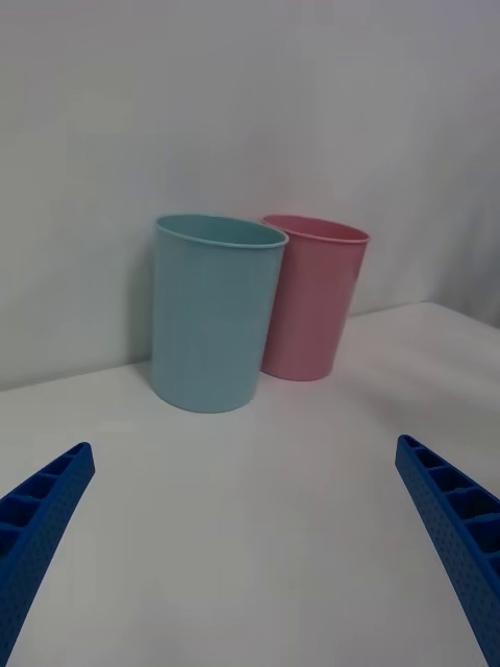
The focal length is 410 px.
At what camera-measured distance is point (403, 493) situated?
1.393ft

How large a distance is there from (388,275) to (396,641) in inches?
29.33

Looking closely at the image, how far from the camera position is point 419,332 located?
843 mm

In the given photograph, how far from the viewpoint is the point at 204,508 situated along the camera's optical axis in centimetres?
37.3

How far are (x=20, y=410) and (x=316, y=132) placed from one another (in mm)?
574

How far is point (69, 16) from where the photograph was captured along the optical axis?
0.408m

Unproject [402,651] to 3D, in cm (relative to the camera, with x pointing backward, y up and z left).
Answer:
(-28.2, -22.0, -10.7)

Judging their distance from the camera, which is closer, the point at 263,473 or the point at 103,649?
the point at 103,649

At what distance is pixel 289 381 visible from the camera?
0.613 metres

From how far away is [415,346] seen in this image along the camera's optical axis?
0.779 meters

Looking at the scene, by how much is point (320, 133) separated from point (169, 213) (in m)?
0.288

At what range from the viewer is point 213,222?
567mm

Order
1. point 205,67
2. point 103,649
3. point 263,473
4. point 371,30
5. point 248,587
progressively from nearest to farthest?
point 103,649
point 248,587
point 263,473
point 205,67
point 371,30

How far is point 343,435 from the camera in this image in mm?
504

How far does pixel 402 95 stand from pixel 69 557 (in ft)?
2.731

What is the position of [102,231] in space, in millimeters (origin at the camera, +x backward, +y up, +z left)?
(-503, 128, 180)

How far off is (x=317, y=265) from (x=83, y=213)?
0.297 meters

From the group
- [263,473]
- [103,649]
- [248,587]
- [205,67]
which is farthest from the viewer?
[205,67]

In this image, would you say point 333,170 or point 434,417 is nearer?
point 434,417

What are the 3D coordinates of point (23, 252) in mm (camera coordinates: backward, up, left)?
(-462, 94, 256)

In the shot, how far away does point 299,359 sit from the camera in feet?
1.971

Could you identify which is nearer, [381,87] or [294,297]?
[294,297]

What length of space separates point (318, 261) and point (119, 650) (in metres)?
0.446
